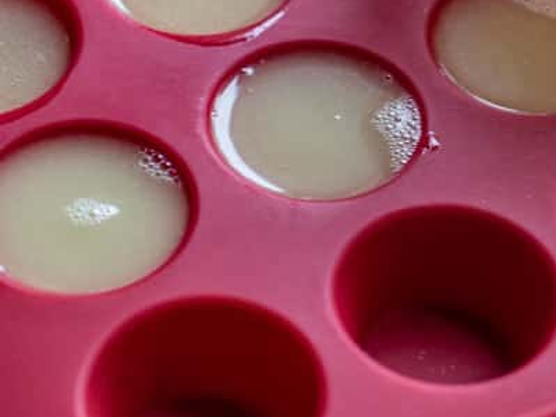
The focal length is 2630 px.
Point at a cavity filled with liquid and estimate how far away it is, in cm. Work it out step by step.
Location: (315, 123)
Edges: (212, 117), (421, 129)
Size in pixels = √((421 - 212)² + (129 - 117)²) = 209 px
Physical size ≈ 4.3 cm
Depth = focal length × physical size / size in pixels = 2630 × 4.3 / 209 = 54.1 cm
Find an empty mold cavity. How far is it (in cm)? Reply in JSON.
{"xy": [448, 296], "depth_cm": 53.4}
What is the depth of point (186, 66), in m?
0.544
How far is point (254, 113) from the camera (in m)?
0.546
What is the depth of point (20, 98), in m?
0.542
